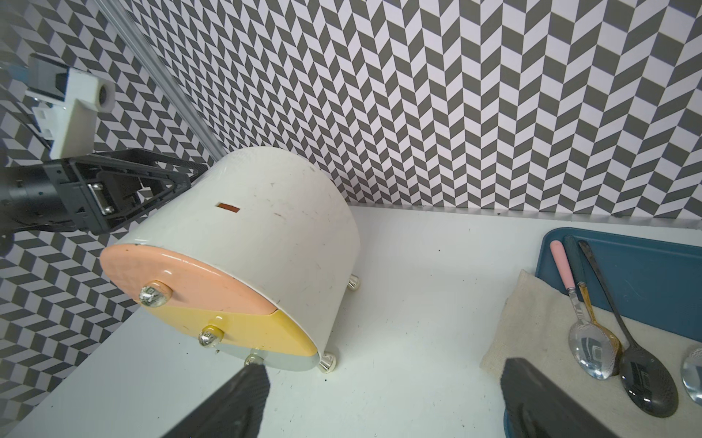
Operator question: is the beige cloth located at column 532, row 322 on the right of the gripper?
Yes
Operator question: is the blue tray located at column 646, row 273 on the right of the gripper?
Yes
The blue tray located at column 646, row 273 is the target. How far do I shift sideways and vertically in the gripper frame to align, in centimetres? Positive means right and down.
36.0, 10.3
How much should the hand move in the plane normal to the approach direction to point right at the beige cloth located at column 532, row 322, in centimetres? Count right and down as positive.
19.4, 13.5
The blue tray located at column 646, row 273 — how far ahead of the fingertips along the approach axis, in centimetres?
19.9
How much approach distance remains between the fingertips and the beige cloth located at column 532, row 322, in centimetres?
15.2
